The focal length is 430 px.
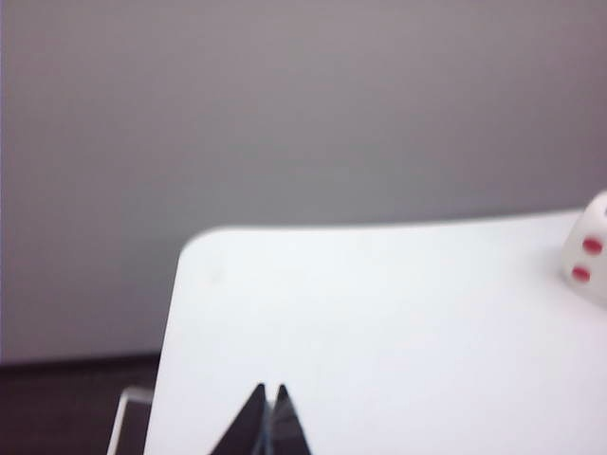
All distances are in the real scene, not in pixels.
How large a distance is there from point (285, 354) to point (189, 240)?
0.602 meters

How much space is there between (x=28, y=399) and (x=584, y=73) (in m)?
1.427

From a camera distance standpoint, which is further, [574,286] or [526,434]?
[574,286]

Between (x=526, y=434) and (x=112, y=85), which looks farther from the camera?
(x=112, y=85)

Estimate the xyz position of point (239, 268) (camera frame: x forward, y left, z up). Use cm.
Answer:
(44.1, 7.4, -4.1)

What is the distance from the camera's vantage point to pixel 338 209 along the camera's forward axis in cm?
89.8

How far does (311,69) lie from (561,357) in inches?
22.01

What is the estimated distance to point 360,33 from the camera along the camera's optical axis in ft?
2.268

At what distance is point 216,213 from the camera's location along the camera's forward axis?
2.857ft

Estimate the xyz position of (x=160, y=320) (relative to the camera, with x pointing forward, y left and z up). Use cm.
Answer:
(104.9, 36.6, -22.4)

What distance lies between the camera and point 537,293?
40.8 cm

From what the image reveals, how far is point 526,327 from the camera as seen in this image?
37.5 centimetres

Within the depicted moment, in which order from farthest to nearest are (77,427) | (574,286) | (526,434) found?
(77,427) > (574,286) > (526,434)

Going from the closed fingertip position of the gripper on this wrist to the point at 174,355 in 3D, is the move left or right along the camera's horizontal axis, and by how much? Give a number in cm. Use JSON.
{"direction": "left", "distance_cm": 10.3}

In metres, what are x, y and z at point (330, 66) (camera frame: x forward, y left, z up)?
(0.718, -0.032, 0.270)

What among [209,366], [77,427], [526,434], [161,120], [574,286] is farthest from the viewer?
[77,427]

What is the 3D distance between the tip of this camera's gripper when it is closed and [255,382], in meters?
0.254

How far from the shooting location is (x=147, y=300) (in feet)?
3.282

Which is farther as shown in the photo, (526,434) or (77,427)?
(77,427)

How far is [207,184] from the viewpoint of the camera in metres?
0.826

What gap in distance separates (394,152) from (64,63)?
574mm

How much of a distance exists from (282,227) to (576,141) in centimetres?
60.9

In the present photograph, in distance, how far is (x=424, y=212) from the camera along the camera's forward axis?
92.4cm

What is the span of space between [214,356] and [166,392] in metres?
0.045

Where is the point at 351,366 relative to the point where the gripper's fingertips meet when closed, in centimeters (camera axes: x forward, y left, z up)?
(25.0, -4.1, -7.2)

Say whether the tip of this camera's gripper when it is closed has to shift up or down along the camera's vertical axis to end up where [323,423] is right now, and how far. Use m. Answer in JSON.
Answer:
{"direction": "down", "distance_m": 0.100}

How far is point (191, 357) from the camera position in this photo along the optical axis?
1.154ft
